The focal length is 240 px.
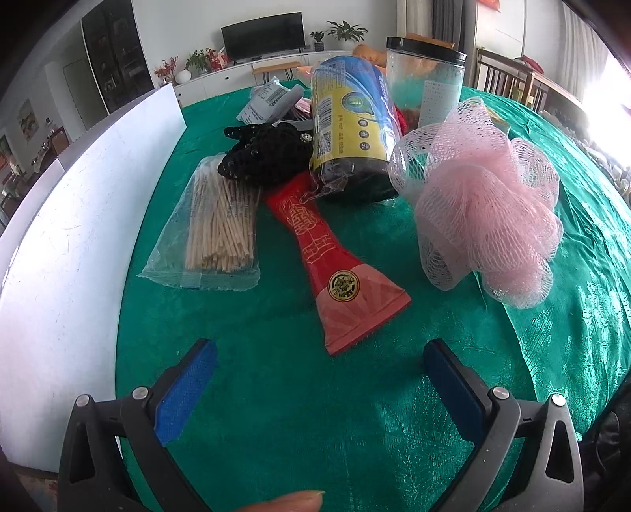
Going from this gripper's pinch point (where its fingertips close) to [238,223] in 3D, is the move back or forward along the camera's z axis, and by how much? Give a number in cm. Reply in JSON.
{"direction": "forward", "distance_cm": 2.7}

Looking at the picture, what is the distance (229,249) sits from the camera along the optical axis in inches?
5.80

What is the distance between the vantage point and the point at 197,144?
275 millimetres

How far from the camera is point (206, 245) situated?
0.489 ft

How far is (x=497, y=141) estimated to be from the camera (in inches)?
3.12

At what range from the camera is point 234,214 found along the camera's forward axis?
0.530 ft

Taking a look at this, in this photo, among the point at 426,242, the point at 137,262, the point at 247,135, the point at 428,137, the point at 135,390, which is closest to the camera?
the point at 135,390

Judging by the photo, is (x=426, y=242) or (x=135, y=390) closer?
(x=135, y=390)

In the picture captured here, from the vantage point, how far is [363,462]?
90 millimetres

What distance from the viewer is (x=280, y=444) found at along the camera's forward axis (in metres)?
0.098

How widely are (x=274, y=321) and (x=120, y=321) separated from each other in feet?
0.432

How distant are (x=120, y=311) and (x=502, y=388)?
0.241m

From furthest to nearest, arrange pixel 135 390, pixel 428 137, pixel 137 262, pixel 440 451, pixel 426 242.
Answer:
1. pixel 137 262
2. pixel 426 242
3. pixel 428 137
4. pixel 440 451
5. pixel 135 390

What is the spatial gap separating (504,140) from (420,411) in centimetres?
14.0

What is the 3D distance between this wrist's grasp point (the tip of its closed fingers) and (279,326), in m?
0.022

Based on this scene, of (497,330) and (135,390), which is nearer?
(135,390)

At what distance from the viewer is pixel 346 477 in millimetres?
86

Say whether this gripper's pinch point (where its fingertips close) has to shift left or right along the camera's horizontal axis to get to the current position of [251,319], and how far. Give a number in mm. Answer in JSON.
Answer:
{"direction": "left", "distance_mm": 39}

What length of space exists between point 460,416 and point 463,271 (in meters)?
0.075

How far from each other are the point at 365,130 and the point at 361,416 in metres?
0.161

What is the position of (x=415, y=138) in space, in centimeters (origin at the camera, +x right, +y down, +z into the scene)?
(5.3, -7.3, 11.1)

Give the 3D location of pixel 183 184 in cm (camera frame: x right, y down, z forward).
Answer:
(-15.0, -9.7, 22.8)

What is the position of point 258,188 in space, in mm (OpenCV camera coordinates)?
(-47, -65, 180)

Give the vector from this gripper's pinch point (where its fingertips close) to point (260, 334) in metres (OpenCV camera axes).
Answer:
(-0.032, 0.000, 0.000)

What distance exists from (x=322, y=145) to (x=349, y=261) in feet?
0.255

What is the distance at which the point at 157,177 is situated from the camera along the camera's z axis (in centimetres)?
24.0
